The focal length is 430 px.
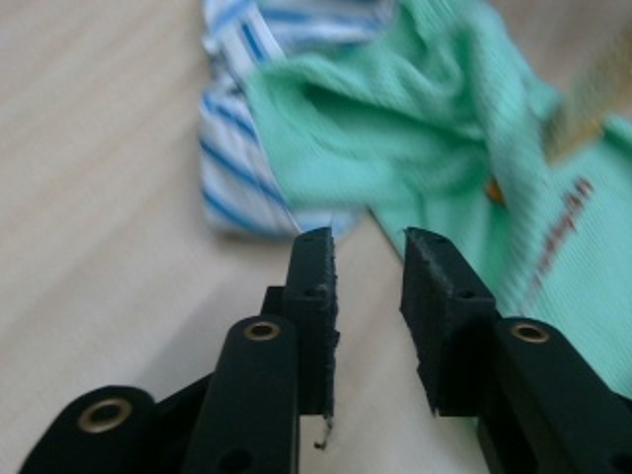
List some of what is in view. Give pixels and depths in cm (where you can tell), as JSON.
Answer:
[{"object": "tan tag", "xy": [599, 83]}, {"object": "striped cloth", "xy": [236, 168], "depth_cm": 15.0}]

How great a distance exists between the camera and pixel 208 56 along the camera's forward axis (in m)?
0.192

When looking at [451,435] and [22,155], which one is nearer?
[451,435]

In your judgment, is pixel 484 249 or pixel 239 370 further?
pixel 484 249

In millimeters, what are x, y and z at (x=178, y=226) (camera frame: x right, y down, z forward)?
(-50, -4, 159)

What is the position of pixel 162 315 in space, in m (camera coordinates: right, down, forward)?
(-0.051, 0.026, 0.146)

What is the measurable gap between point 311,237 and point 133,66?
0.456 ft

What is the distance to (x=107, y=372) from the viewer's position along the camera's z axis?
137 millimetres

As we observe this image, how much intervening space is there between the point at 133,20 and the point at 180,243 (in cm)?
11.7

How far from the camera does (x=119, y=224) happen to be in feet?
0.517

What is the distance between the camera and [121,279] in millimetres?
149

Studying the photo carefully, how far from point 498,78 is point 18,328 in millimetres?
180

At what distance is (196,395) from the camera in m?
0.069

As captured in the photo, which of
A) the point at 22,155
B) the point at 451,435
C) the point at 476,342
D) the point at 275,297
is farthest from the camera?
the point at 22,155

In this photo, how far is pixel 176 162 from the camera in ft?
0.558

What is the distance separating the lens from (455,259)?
8.2 cm

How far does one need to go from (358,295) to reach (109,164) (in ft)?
0.352

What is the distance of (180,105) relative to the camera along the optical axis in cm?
18.2
